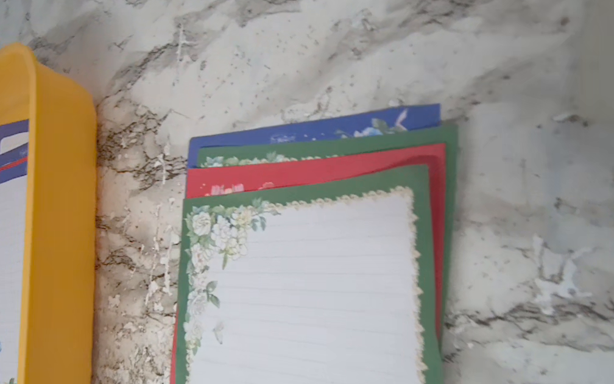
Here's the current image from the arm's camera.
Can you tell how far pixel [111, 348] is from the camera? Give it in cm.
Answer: Approximately 30.6 centimeters
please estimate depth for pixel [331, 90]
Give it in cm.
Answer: Approximately 25.7 centimeters
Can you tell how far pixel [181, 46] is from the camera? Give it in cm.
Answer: Approximately 32.0 centimeters
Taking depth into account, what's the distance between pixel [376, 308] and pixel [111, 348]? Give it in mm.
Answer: Approximately 222 millimeters
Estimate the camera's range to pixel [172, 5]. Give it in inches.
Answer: Approximately 13.1 inches
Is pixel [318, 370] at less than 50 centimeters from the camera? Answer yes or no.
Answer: Yes
